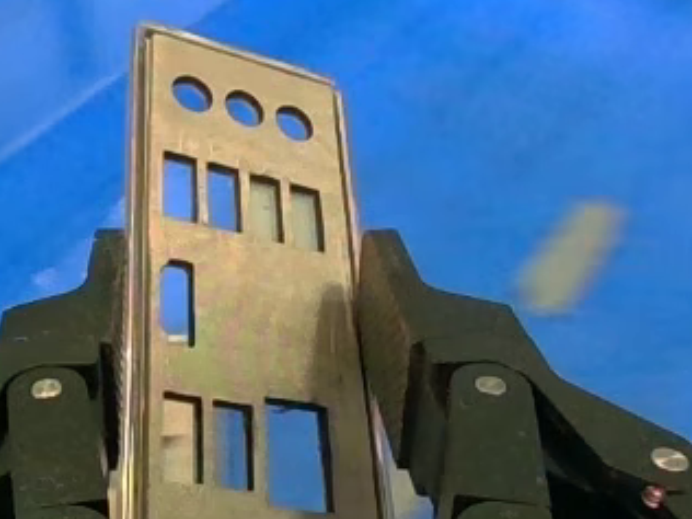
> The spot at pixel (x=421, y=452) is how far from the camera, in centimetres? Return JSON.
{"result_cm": 13.5}
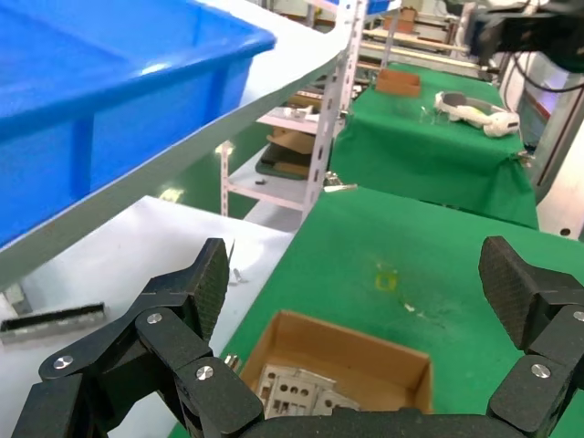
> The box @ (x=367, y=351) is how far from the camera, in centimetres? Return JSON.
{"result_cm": 44.0}
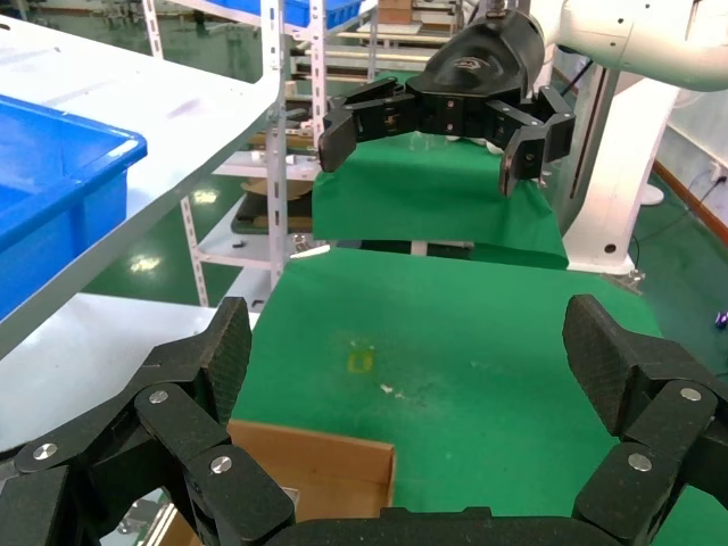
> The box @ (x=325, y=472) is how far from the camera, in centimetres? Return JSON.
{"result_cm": 51.9}
